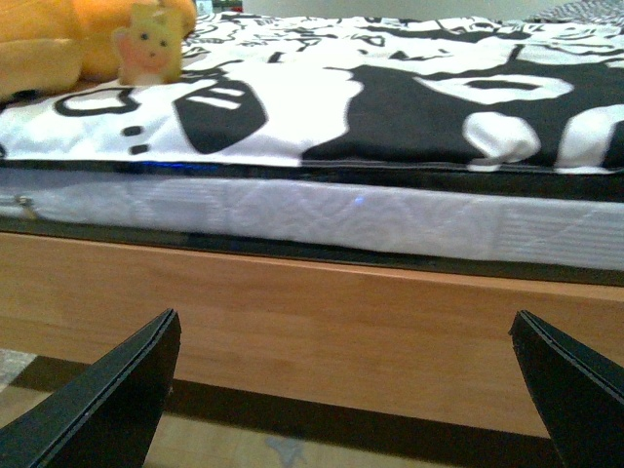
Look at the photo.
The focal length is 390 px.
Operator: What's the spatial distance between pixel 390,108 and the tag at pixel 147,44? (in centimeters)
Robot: 21 centimeters.
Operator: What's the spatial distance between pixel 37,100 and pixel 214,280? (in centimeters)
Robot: 21 centimeters.
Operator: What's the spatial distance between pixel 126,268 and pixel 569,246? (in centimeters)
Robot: 33 centimeters.
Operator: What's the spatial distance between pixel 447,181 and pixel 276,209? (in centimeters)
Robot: 12 centimeters.
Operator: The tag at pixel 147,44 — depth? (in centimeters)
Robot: 32 centimeters.
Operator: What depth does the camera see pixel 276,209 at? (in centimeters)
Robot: 28 centimeters.
